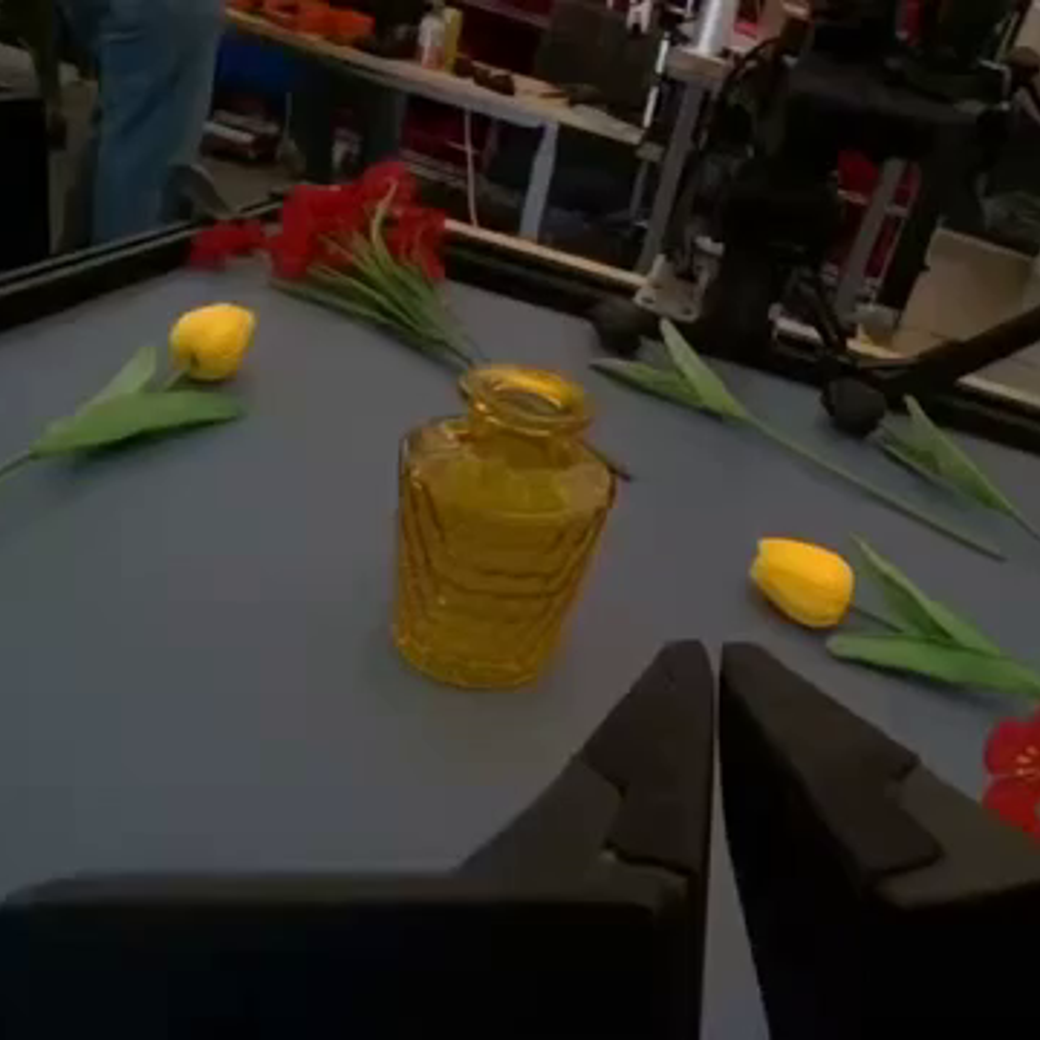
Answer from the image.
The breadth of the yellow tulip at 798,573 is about 3 cm.
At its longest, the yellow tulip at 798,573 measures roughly 5 cm.
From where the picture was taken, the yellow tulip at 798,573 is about 41 cm away.
